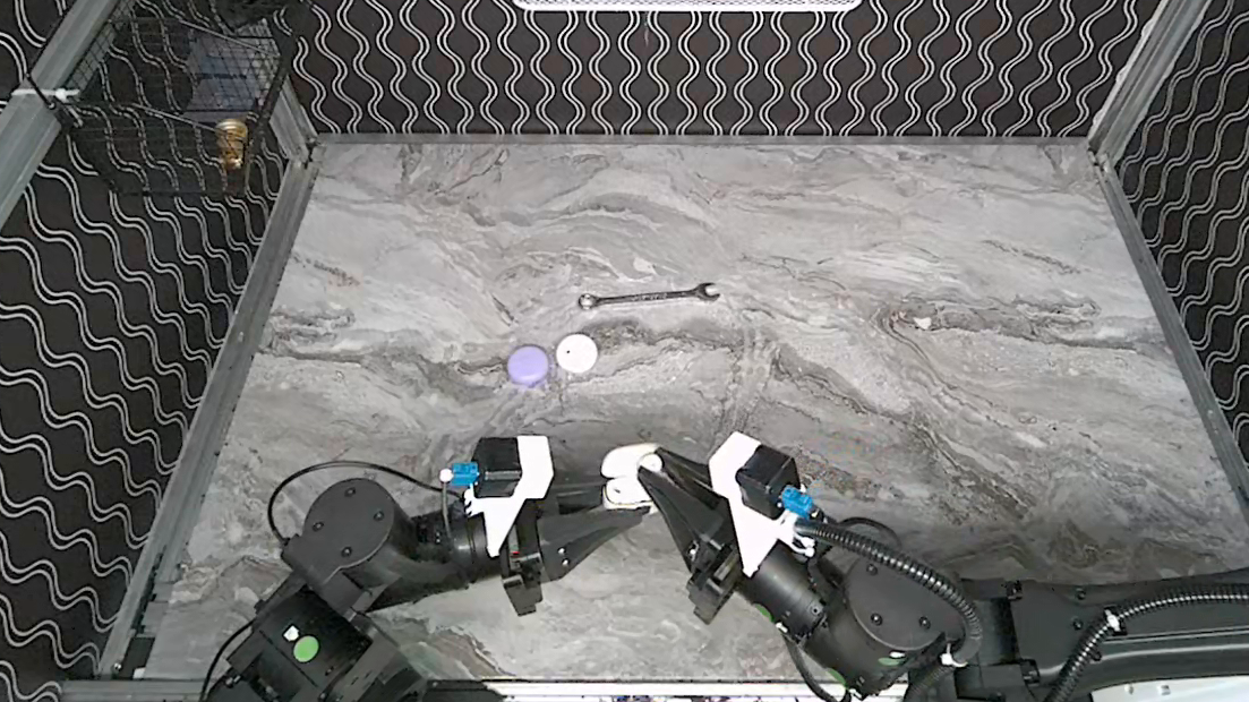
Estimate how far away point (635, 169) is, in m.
1.199
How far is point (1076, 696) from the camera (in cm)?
50.2
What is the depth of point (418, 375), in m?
0.994
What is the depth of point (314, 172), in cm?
119.7
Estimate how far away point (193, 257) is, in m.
1.002
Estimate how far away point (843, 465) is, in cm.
92.9
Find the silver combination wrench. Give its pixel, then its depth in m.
(706, 291), 1.063 m
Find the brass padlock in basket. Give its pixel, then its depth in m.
(231, 133), 0.833 m
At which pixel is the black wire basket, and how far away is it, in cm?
(177, 85), 94.9 cm
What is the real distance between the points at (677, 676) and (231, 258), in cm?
74.3
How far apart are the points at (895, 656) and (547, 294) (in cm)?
67.2
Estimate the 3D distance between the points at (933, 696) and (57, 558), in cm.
75.6
